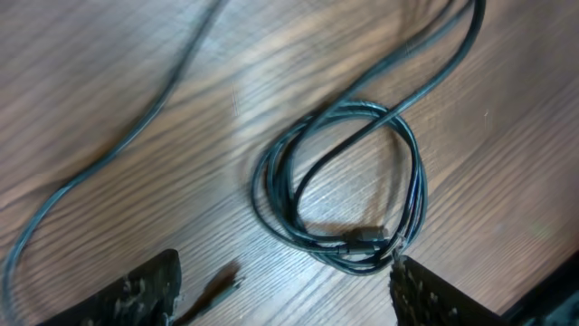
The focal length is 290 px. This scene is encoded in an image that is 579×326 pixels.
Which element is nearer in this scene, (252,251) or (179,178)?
(179,178)

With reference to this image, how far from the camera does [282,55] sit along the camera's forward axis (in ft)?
0.613

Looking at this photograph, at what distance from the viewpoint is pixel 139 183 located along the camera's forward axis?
0.592ft

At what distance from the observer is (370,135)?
0.720 feet

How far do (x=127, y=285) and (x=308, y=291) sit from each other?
0.193 metres

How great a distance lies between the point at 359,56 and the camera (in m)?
0.202

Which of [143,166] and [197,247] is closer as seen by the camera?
[143,166]

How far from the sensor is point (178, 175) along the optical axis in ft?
0.610

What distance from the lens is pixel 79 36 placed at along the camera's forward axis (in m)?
0.154

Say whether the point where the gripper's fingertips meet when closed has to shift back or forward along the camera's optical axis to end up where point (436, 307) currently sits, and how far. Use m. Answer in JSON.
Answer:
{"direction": "back", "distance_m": 0.026}

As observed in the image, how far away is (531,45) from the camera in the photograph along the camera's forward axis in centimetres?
24.3

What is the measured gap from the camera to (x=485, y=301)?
1.011 feet

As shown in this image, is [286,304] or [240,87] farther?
[286,304]

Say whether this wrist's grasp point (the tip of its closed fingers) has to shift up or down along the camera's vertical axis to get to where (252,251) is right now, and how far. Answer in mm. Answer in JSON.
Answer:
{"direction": "down", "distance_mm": 30}

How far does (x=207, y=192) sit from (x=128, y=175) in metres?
0.048

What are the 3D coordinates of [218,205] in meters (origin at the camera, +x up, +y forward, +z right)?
(-0.028, 0.198, -0.048)

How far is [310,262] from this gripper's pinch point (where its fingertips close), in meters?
0.144

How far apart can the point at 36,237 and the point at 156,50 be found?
130mm

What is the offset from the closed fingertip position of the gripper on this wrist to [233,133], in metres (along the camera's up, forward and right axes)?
(0.053, 0.095, -0.035)

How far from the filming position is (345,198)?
0.742ft

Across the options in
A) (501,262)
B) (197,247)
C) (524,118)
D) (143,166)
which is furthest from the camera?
(501,262)

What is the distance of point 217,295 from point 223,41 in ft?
0.574

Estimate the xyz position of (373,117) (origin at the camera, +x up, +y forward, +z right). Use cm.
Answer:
(3.4, 21.6, 6.1)

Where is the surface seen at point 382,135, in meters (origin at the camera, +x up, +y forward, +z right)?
(0.021, 0.222, 0.070)

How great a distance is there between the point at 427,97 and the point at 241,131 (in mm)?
145

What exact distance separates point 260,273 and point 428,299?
0.546ft

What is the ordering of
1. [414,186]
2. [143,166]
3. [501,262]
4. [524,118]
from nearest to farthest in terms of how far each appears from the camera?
[143,166] → [414,186] → [524,118] → [501,262]
